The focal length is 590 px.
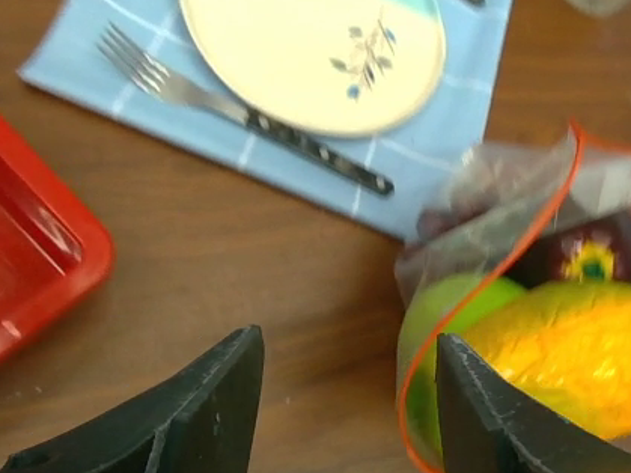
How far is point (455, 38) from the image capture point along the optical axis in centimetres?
49.1

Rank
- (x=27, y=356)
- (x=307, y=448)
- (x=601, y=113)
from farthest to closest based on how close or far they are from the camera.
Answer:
(x=601, y=113) → (x=307, y=448) → (x=27, y=356)

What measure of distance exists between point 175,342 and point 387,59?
0.863 feet

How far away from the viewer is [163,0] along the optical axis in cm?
41.8

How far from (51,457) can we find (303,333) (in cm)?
31.5

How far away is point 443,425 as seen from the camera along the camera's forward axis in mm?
123

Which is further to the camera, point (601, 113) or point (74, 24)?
point (601, 113)

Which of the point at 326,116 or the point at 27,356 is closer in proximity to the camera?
the point at 27,356

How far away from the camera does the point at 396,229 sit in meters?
0.42

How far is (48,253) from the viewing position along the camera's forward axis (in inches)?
13.64

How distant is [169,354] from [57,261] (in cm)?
8.2

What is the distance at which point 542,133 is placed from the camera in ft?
1.64

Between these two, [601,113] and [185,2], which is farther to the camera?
[601,113]

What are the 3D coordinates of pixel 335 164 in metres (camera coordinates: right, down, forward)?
(0.015, -0.050, 0.415)

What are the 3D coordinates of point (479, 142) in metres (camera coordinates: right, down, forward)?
(0.132, -0.076, 0.463)

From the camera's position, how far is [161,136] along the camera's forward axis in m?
0.39

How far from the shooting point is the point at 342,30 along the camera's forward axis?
1.481 ft

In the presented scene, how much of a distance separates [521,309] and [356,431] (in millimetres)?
193

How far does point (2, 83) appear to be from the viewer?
375mm

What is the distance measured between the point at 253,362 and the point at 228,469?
0.091 feet

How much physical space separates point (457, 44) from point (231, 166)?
0.23 metres

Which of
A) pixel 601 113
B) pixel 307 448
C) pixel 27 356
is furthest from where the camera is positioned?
pixel 601 113

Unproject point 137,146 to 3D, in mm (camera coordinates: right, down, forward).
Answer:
(-112, -57, 389)
